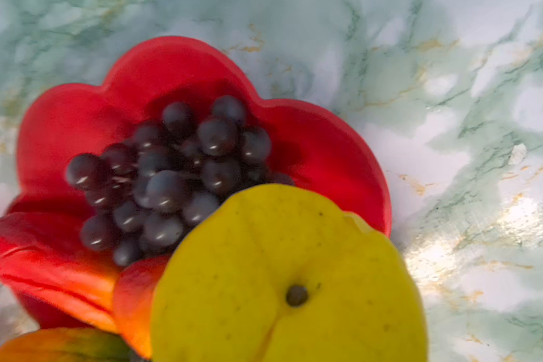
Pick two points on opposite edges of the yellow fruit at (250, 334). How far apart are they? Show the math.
Real size ≈ 5.9 cm
Edges: (151, 334), (425, 334)
Size in the image = 425 − 151 = 274 px
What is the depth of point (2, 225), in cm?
19.7
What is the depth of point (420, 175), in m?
0.199
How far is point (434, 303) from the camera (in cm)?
21.1
